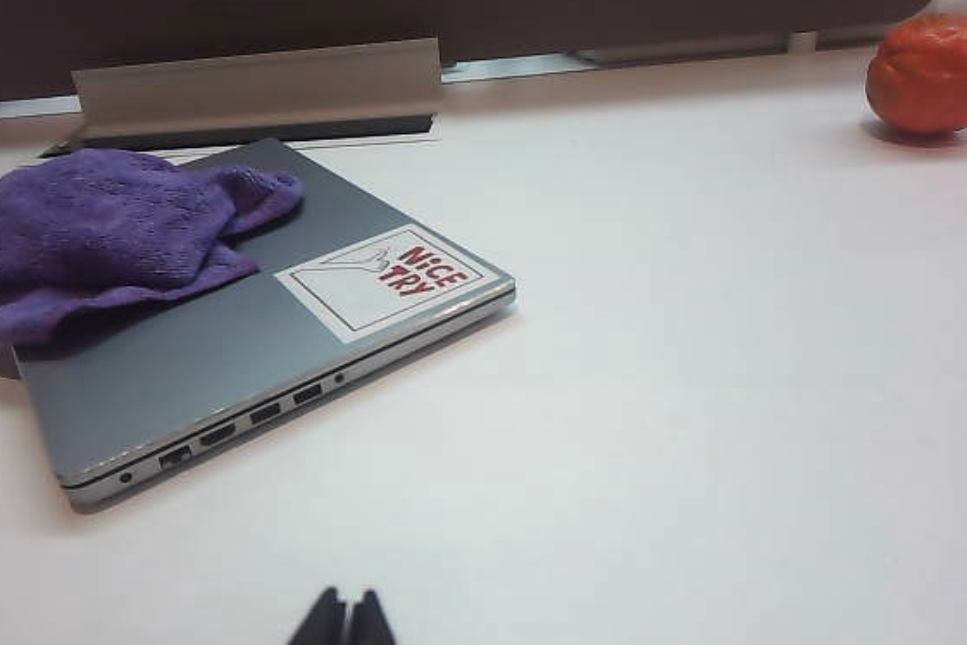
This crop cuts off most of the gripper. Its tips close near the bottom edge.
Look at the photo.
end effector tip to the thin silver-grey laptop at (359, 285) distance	0.325 m.
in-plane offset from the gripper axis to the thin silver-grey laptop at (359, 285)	Left: 0.032 m / down: 0.121 m.
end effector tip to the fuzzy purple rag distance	0.374 m.
